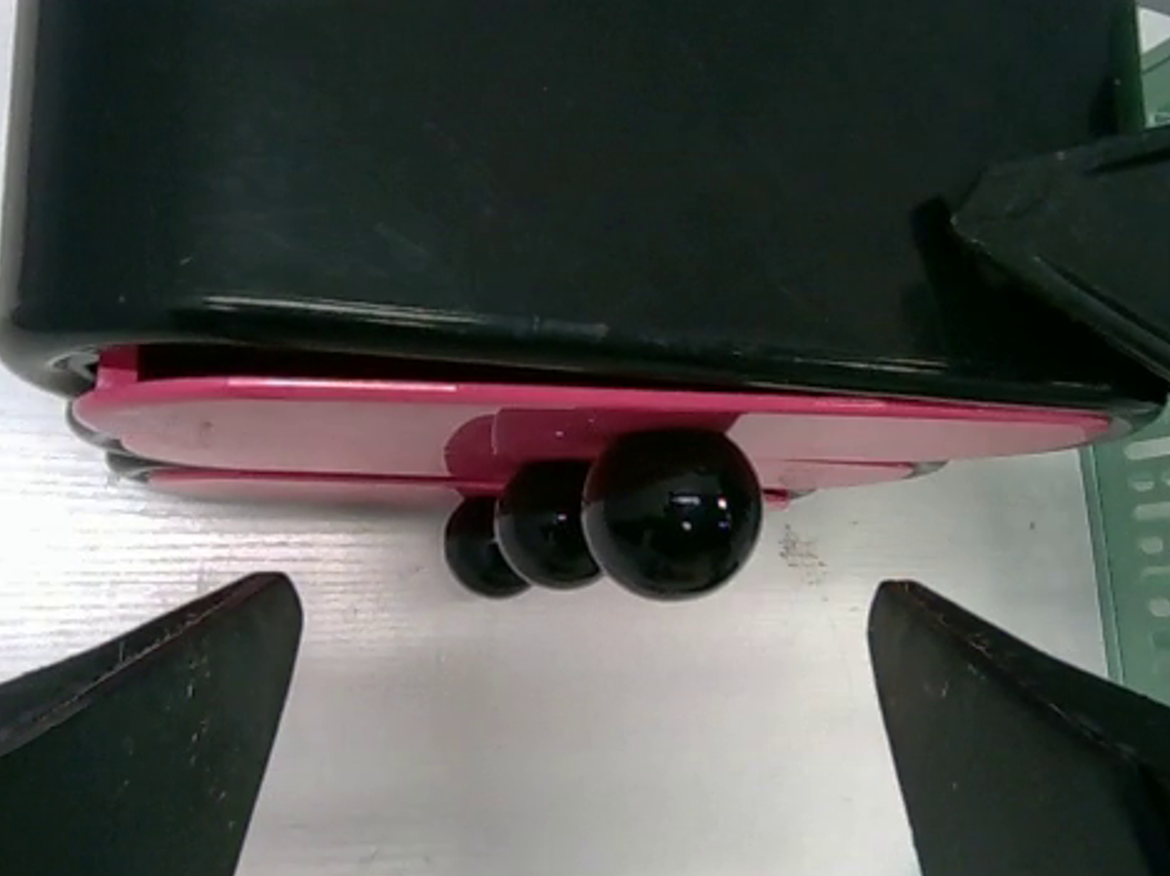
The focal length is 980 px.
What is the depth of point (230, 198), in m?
0.113
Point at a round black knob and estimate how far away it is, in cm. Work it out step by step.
Position in the image: (669, 495)
Edge pixels: (585, 515), (759, 515)
Span in the image = 759 − 585 = 174 px
Real span ≈ 2.9 cm
Distance from the camera = focal length × real span / span in the image = 980 × 2.9 / 174 = 16.3 cm
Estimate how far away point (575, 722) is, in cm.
30.9
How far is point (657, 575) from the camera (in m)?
0.160
